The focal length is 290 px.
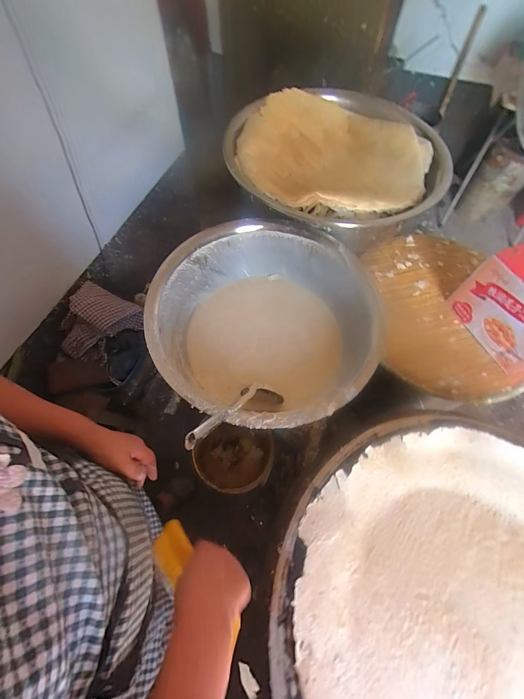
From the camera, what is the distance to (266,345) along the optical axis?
819mm

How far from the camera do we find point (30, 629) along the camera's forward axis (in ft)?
0.579

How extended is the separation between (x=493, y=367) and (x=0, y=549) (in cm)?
101.9

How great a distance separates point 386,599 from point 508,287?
29.31 inches

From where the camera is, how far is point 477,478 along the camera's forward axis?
481 millimetres

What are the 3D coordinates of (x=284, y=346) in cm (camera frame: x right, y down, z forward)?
(6.3, -0.9, 80.6)

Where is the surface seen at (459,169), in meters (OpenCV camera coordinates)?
(1.239, -1.126, 1.790)

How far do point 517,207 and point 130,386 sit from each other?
2.436 m

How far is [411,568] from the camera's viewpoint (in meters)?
0.425

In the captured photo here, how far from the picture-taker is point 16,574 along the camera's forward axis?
184 mm

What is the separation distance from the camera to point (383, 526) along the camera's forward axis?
451mm

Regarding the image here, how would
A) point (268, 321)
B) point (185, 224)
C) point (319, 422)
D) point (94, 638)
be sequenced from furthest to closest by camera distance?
point (185, 224), point (268, 321), point (319, 422), point (94, 638)

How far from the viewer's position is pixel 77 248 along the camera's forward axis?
869mm

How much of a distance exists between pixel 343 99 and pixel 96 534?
4.362ft

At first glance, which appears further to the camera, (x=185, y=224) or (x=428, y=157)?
(x=185, y=224)

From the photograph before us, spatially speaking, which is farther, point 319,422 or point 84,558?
point 319,422

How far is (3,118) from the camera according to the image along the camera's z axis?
2.113 ft

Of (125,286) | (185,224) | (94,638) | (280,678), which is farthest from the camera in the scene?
(185,224)

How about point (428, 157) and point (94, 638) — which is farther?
point (428, 157)

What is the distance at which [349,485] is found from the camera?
46.9 cm

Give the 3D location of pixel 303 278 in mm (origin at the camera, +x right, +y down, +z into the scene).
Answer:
(129, -223, 893)

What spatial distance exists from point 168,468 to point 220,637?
36.55 inches

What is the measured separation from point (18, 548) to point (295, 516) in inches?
14.66
